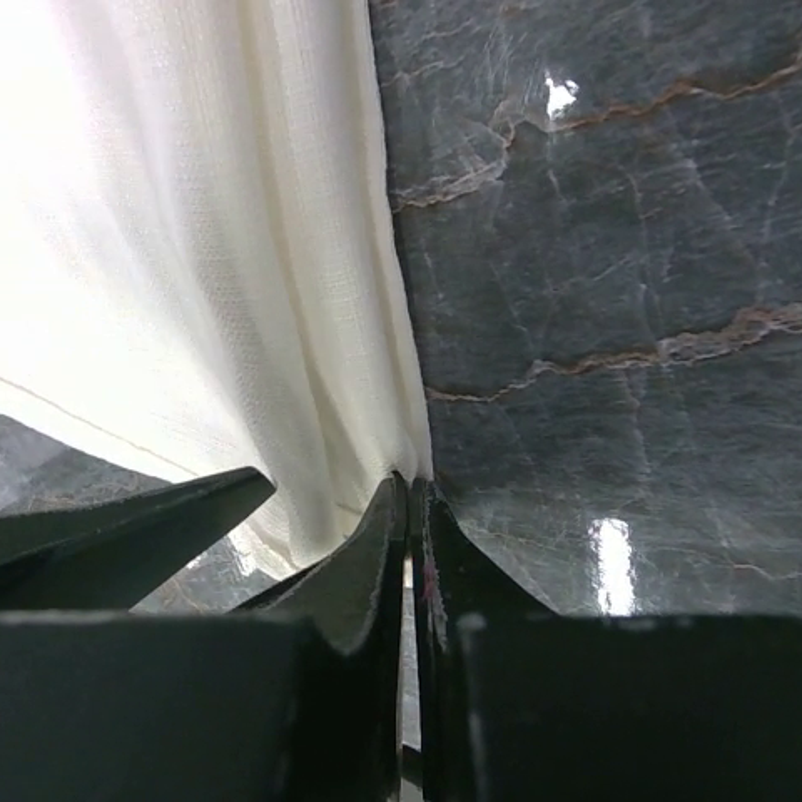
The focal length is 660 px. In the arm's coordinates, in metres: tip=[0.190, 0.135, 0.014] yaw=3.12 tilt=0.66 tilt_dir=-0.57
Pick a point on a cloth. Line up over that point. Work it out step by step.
Cloth: pixel (142, 259)
Going straight down, the gripper lands at: (420, 485)
Gap right in the picture ≈ -0.077 m
Gap up in the picture ≈ 0.042 m
Picture right, in the arm's axes = (cos(yaw), sin(yaw)) = (cos(3.12), sin(3.12)) = (-1.000, 0.022)
Picture up, in the arm's axes = (-sin(yaw), cos(yaw)) = (-0.022, -1.000)
Move = gap right × picture right + gap up × picture up = -0.077 × (-1.000, 0.022) + 0.042 × (-0.022, -1.000) = (0.076, -0.044) m
Target = tip + move = (0.190, 0.135) + (0.076, -0.044) = (0.266, 0.091) m
Distance to move = √(0.076² + (-0.044)²) = 0.088 m
Lined up already (within 0.02 m)? 0.088 ≥ 0.02, so no
